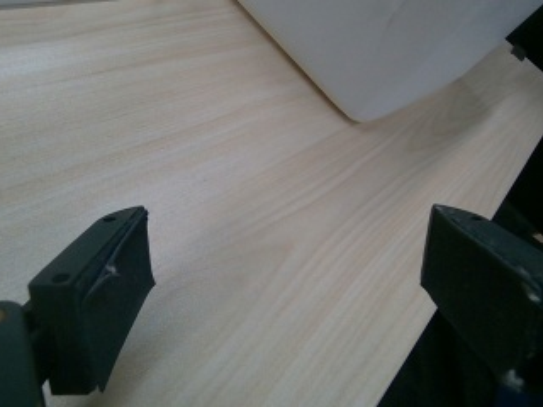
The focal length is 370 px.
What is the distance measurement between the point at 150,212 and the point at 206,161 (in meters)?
0.044

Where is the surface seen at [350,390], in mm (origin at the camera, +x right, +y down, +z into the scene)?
(33, 78, 155)

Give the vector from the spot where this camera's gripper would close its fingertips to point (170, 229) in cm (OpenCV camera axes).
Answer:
(-4.8, 0.4, 4.8)

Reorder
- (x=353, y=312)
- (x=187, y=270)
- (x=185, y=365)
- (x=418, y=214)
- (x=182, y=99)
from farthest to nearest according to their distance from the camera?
1. (x=418, y=214)
2. (x=182, y=99)
3. (x=353, y=312)
4. (x=187, y=270)
5. (x=185, y=365)

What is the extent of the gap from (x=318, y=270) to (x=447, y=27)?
143 millimetres

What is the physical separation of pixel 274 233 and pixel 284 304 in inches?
1.48

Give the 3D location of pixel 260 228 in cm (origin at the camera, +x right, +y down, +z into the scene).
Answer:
(-0.6, 1.2, 18.4)

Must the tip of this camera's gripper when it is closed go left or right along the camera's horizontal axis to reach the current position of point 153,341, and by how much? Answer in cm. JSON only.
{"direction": "left", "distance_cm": 4.7}

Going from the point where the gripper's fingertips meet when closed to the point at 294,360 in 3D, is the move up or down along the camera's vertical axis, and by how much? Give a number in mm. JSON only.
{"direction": "down", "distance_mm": 58}

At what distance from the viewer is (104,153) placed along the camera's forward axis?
167 millimetres

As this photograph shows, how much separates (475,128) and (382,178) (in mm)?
163

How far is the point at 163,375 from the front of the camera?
129 millimetres

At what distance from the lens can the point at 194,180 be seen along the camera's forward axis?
0.182 m

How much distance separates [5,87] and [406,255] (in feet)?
0.725

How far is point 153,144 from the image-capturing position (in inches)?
7.17

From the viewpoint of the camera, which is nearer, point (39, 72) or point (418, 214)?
point (39, 72)

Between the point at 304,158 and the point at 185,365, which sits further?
the point at 304,158

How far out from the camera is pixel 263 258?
17.3cm

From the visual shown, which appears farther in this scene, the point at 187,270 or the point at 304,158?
the point at 304,158

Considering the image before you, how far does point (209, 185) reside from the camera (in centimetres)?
18.4

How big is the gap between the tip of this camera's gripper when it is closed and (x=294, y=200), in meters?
0.091

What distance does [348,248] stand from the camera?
19.7 centimetres

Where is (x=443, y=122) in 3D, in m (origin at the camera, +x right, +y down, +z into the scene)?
(0.149, -0.070, 0.327)

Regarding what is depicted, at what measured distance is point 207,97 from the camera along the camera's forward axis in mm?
218

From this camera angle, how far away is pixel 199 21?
0.254 metres

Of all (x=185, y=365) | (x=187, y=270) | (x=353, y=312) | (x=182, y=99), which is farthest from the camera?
(x=182, y=99)

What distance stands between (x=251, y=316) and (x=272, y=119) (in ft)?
0.420
